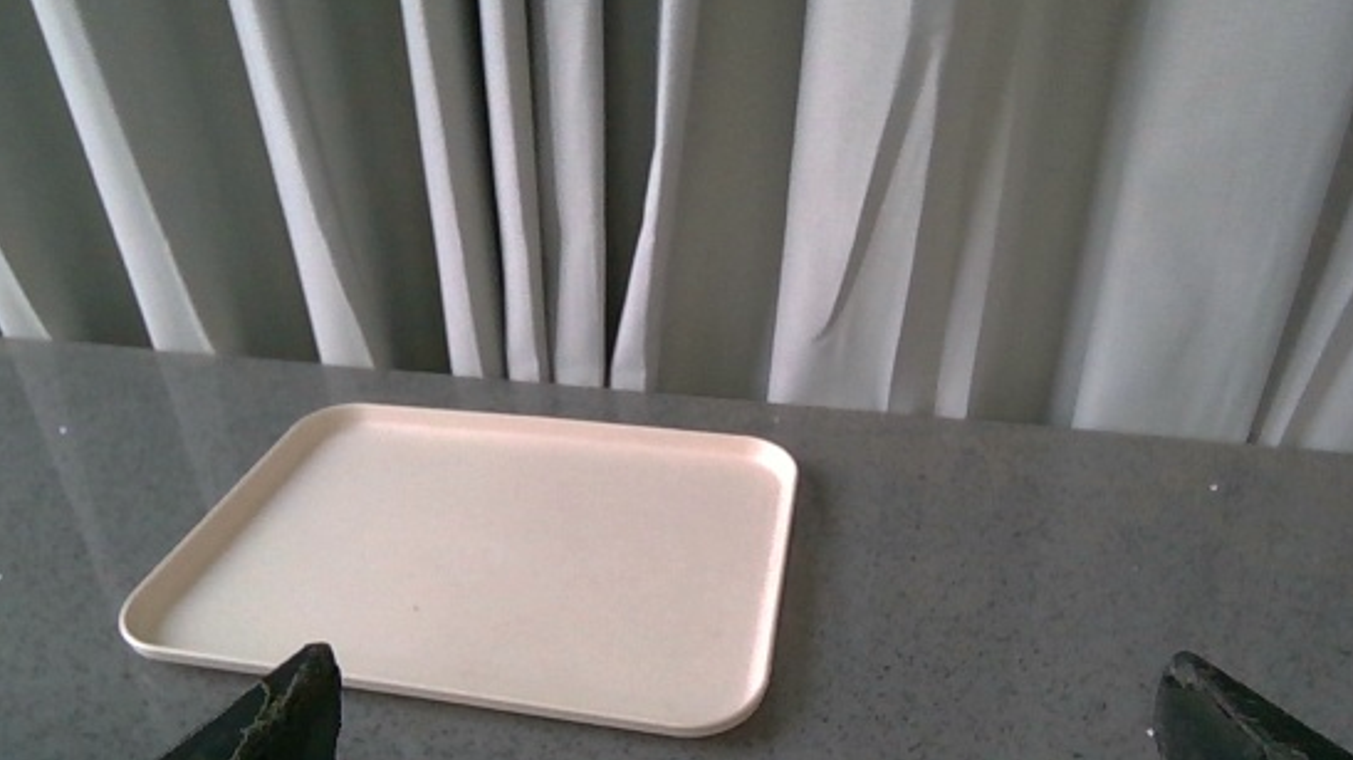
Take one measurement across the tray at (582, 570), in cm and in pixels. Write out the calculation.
Actual span ≈ 30.6 cm
Edges: (207, 516), (778, 595)
Apparent span = sqrt((778 - 207)^2 + (595 - 516)^2) = 576 px
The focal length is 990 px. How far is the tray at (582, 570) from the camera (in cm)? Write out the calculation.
Distance = focal length * actual span / apparent span = 990 * 30.6 / 576 = 52.6 cm
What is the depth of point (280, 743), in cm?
8.4
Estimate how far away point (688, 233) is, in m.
0.600
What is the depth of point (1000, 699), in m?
0.424
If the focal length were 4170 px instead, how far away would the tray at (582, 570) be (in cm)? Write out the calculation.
Distance = focal length * actual span / apparent span = 4170 * 30.6 / 576 = 221.5 cm
